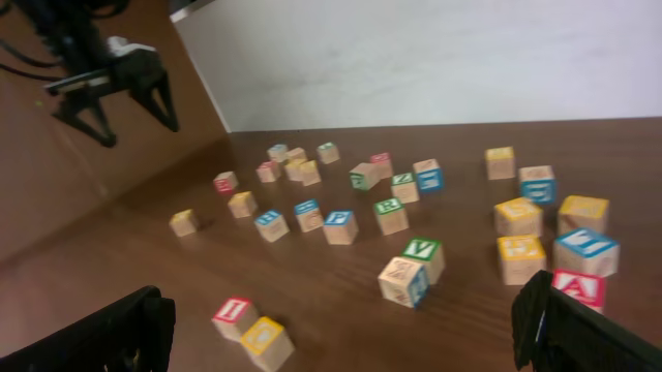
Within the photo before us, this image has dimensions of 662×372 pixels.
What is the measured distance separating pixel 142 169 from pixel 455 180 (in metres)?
0.847

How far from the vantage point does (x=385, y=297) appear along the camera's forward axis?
32.7cm

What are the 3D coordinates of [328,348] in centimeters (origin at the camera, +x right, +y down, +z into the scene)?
(0.0, 14.5, 29.6)

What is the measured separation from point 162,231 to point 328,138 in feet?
1.306

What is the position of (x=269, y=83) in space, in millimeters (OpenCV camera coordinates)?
(-157, -273, 895)

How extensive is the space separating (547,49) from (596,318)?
0.551 metres

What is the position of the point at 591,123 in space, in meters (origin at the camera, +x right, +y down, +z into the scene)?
(0.393, -0.092, 0.496)

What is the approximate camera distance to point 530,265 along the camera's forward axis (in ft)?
0.917

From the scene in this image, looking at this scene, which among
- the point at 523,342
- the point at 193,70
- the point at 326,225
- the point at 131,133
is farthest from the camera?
the point at 193,70

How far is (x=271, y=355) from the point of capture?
28.5 centimetres

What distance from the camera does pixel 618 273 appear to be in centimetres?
27.4

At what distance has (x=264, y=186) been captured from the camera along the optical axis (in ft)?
2.135

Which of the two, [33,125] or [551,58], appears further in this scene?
[33,125]

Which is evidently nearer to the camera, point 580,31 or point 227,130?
point 580,31

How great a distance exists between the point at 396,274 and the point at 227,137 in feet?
2.982

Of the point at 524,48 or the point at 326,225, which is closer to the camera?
the point at 326,225

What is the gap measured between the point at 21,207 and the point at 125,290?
502 mm

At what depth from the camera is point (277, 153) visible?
0.735 m

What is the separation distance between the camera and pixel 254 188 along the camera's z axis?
2.159 feet

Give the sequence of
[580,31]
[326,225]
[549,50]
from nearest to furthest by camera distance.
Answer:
1. [326,225]
2. [580,31]
3. [549,50]

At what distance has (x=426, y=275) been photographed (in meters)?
0.315

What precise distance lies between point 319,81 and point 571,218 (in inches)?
23.95

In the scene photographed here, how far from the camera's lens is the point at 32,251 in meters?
0.720
